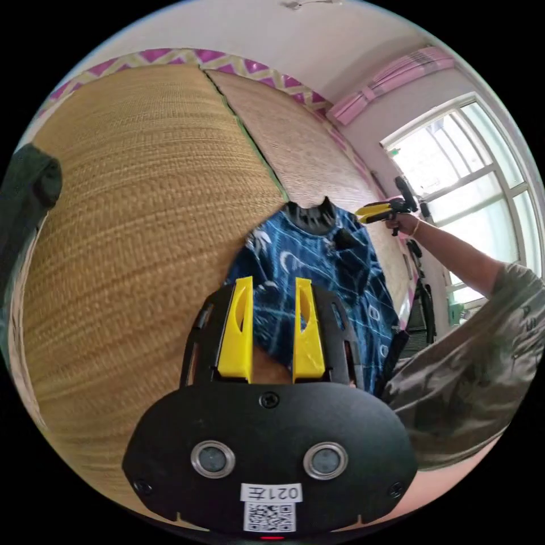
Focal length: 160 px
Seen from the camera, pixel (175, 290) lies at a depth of 199mm.
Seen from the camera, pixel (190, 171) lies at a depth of 250mm.
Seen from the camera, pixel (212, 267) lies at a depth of 236mm.
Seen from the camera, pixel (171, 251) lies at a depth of 206mm.
